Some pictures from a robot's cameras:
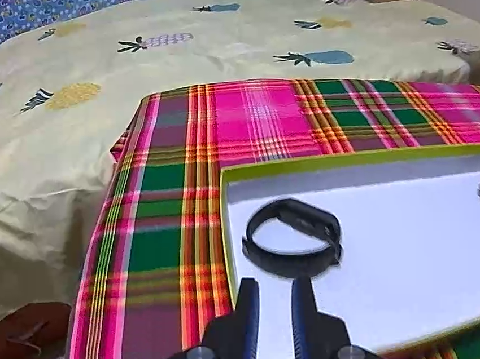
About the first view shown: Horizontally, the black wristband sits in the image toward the right.
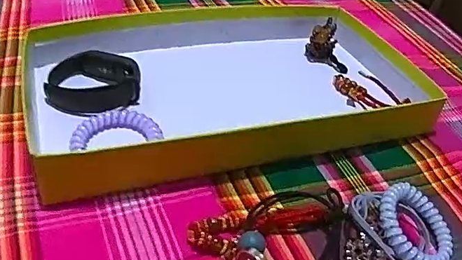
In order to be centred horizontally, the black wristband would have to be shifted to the right.
